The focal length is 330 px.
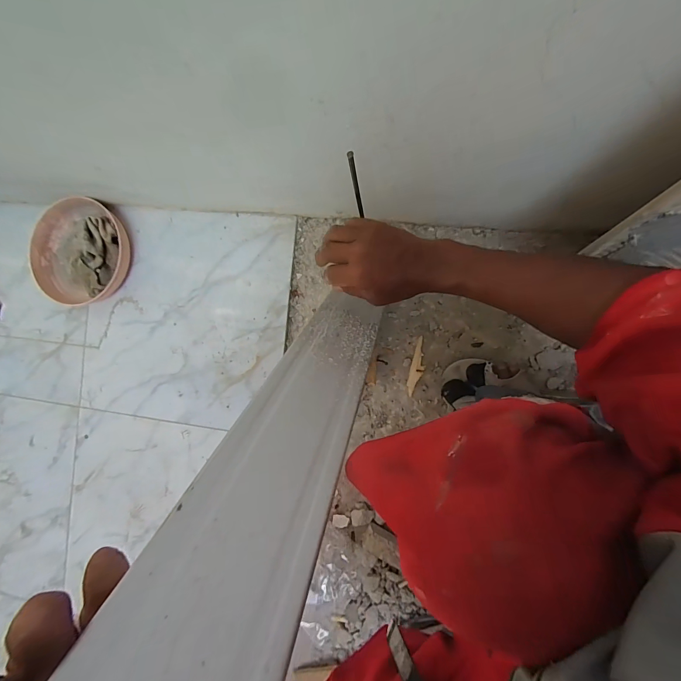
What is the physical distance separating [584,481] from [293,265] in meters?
0.489

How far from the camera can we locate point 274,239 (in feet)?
1.857

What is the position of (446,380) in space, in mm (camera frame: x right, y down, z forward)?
(167, 63, 525)

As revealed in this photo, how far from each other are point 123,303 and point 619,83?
70.9 cm

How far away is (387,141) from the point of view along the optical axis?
0.324 m

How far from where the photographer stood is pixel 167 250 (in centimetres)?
60.0

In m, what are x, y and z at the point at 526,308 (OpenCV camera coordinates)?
(0.167, -0.029, 0.299)

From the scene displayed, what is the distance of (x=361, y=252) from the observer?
0.344m

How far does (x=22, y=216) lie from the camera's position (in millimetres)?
772

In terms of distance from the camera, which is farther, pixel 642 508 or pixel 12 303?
pixel 12 303

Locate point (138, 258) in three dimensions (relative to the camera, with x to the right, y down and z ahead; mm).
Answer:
(-367, -149, 608)

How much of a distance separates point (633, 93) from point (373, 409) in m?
0.457

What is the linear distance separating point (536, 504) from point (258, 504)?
133mm

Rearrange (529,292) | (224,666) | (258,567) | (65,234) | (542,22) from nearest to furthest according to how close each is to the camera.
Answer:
1. (224,666)
2. (258,567)
3. (542,22)
4. (529,292)
5. (65,234)

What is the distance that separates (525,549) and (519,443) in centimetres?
4.7

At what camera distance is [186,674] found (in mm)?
117

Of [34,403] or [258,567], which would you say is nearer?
[258,567]

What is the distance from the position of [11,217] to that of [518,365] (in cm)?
109.1

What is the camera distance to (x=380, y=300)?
1.191 ft

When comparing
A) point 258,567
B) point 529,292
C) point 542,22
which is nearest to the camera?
point 258,567

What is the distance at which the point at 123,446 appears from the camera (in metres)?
0.614

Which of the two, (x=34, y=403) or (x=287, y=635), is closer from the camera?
(x=287, y=635)

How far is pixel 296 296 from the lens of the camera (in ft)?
1.859
